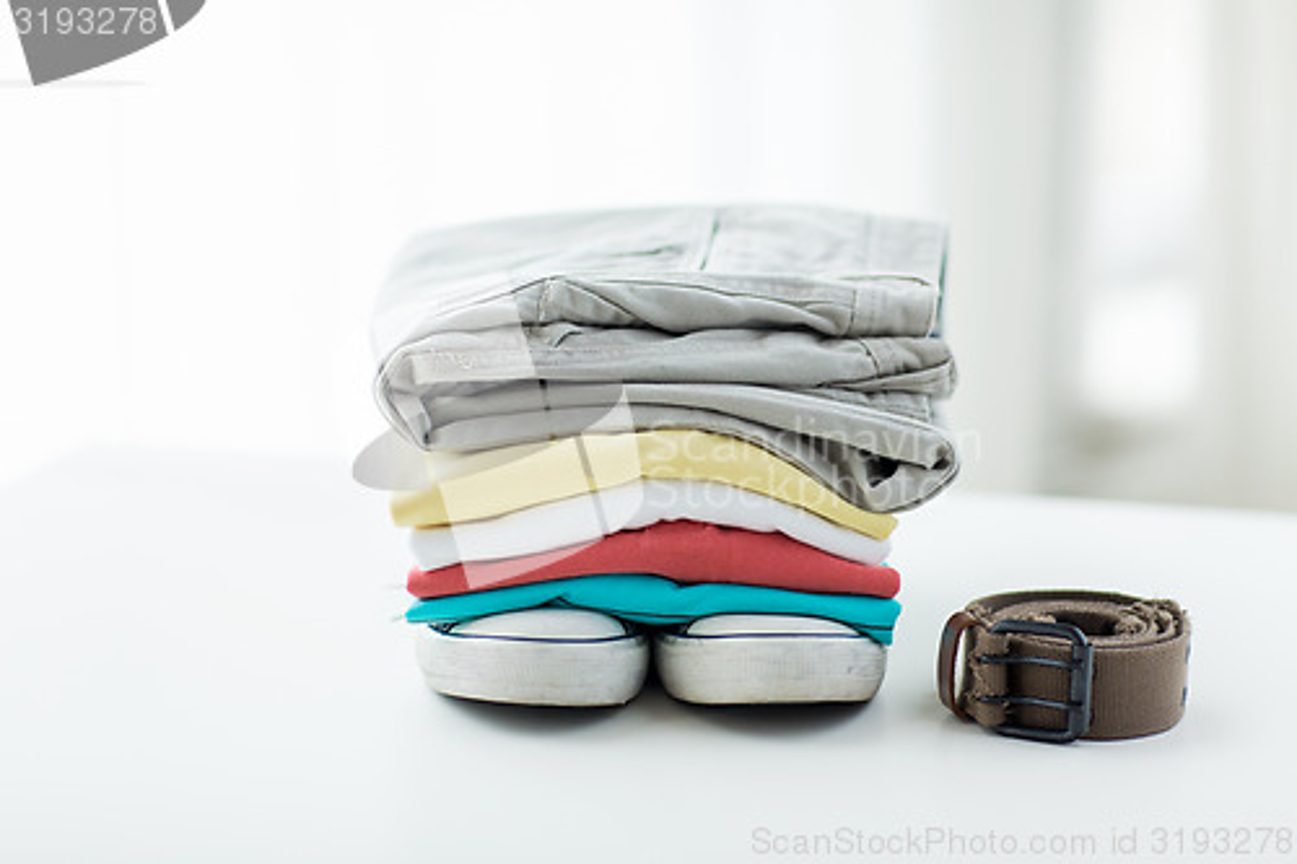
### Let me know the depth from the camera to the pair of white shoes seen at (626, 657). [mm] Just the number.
1179

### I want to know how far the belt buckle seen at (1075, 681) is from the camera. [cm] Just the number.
113.5

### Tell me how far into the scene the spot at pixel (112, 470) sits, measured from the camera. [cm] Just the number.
154.7

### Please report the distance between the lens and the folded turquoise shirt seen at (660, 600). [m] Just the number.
1.177

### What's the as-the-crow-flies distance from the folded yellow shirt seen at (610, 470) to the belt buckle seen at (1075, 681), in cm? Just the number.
22.7

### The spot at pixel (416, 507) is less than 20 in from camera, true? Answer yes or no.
no

